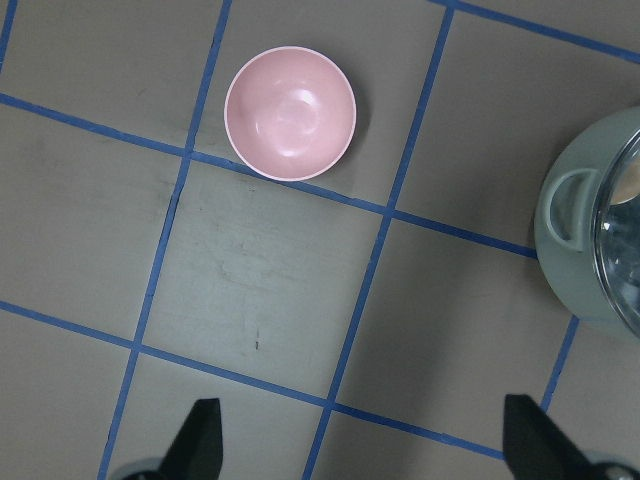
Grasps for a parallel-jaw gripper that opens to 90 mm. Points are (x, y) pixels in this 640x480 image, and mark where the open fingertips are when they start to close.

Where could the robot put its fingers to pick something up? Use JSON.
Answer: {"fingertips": [[232, 157], [286, 123]]}

